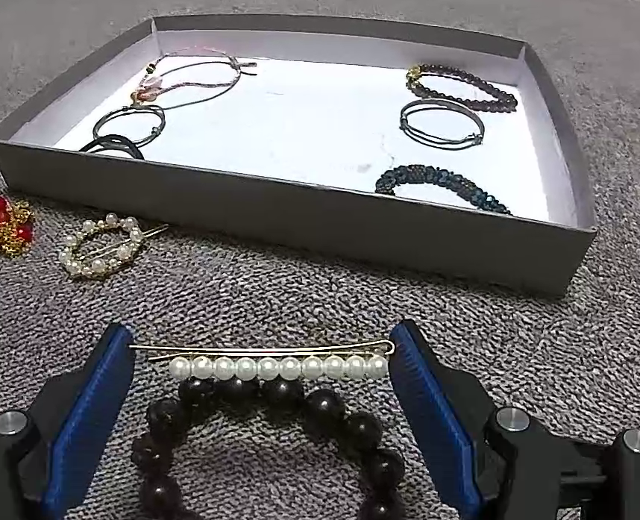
Estimate the camera's range to pixel [356, 518]. Reply in plain English. Answer: From the look of it, pixel [356, 518] is 13.6 centimetres from the camera.
Which lies at the greater depth: pixel [237, 317] or pixel [410, 126]? Reply in plain English. Answer: Ranking pixel [237, 317] and pixel [410, 126] by depth, the farther comes out as pixel [410, 126].
Quick one: depth of pixel [311, 356]? Reply in plain English. Answer: In this image, the depth of pixel [311, 356] is roughly 11.5 centimetres.
Depth check: is pixel [544, 113] in front of pixel [145, 459] from the camera's point of view? (Y/N) Answer: N
Measure pixel [544, 113] to pixel [356, 518], straight line. Reply in plain English. Answer: The 3D distance between pixel [544, 113] and pixel [356, 518] comes to 22.4 centimetres.
Pixel [129, 492] closer than 21 centimetres to the lens? (Y/N) Answer: Y
